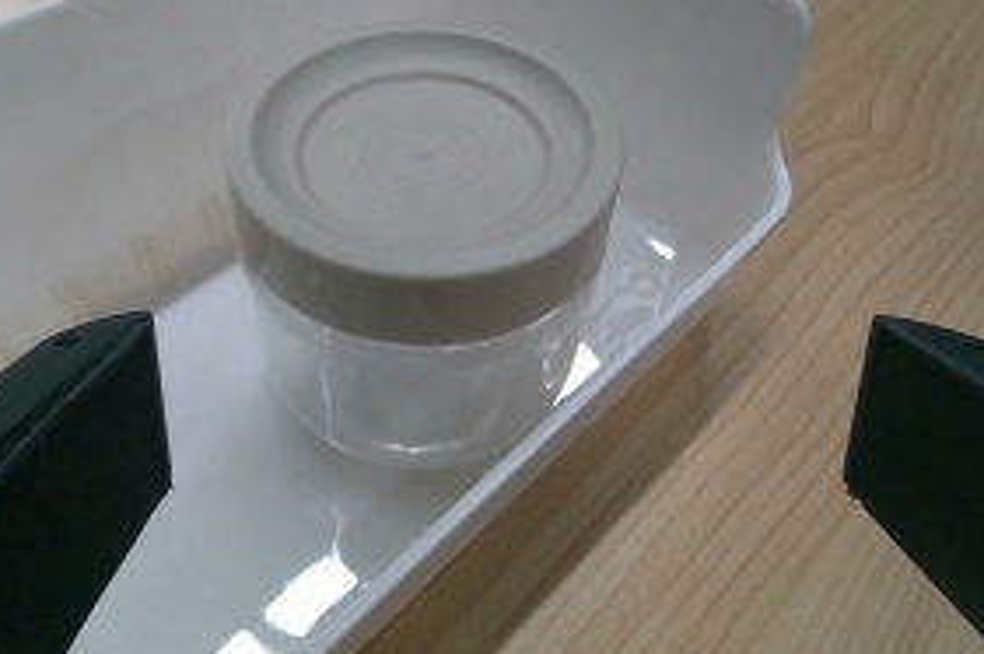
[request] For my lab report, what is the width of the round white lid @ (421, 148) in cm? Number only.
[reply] 7.1
